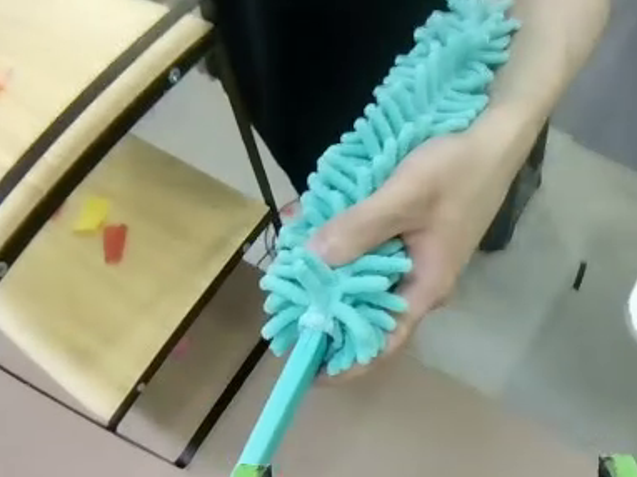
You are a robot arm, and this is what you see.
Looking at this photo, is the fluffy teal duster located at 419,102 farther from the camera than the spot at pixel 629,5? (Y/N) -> N.
